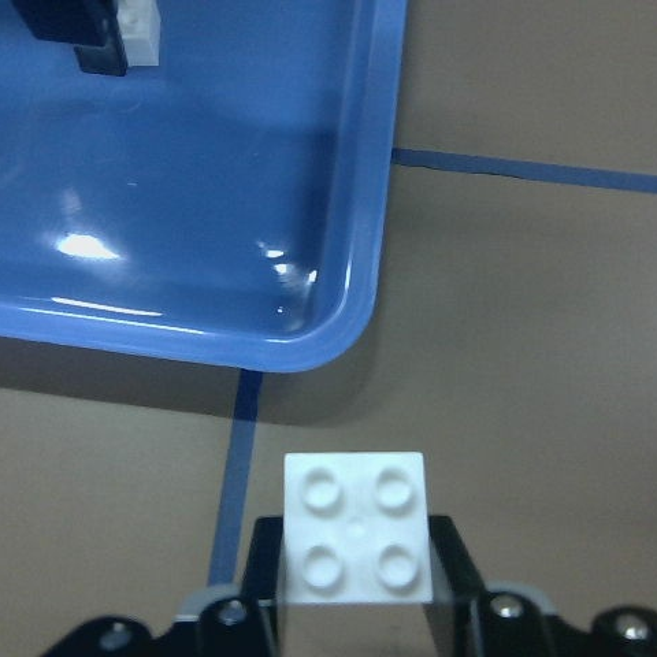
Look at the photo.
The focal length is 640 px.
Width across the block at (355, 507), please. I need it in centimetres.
About 3 cm.
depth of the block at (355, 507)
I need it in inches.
About 6 in.
